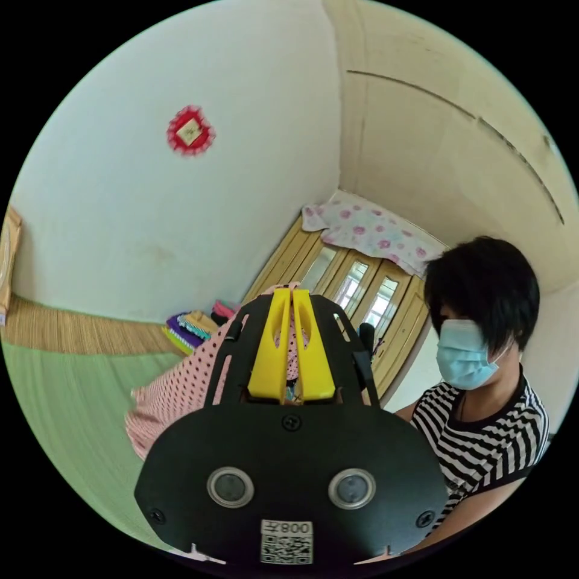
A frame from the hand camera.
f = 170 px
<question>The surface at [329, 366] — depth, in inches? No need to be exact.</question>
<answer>Around 3 inches.</answer>
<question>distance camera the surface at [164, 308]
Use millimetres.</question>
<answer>I'd say 960 millimetres.</answer>
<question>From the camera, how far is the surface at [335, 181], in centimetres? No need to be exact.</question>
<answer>The surface at [335, 181] sits about 218 centimetres away.</answer>
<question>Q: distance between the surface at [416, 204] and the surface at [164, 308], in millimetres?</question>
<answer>roughly 3106 millimetres</answer>
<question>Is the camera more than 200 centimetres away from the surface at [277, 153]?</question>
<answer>No</answer>
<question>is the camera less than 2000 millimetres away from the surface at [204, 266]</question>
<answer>Yes</answer>
